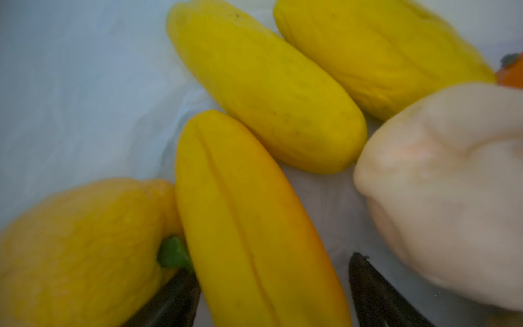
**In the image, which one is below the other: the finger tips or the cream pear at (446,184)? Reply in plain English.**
The finger tips appear below the cream pear at (446,184) in the image.

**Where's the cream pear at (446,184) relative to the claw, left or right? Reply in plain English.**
Hmm, right.

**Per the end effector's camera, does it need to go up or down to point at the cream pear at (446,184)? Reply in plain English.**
Up, in its own frame.

